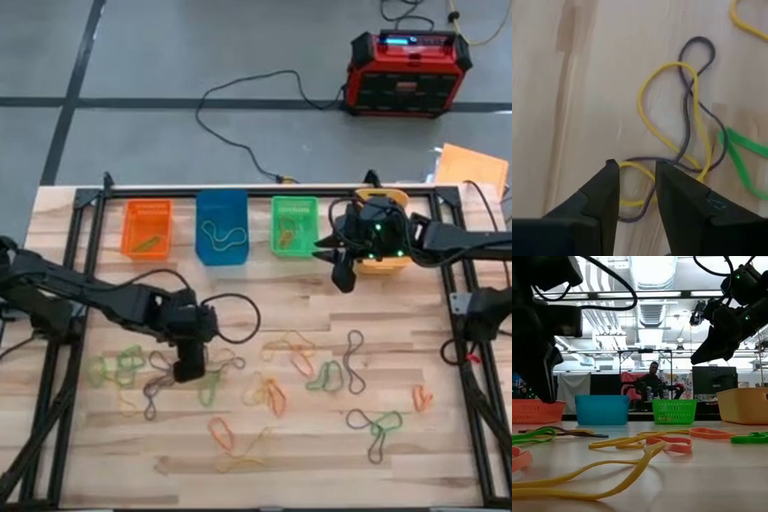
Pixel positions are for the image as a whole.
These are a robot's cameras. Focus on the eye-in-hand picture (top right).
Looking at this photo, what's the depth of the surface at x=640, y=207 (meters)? 0.152 meters.
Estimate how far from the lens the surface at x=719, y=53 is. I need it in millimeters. 162 millimeters.
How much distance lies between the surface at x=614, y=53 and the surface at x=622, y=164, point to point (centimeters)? 7.3 centimeters.
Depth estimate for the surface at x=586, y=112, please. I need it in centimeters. 14.9 centimeters.
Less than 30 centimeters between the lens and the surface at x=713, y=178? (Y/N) Y.
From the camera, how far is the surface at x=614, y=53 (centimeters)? 15.3 centimeters.
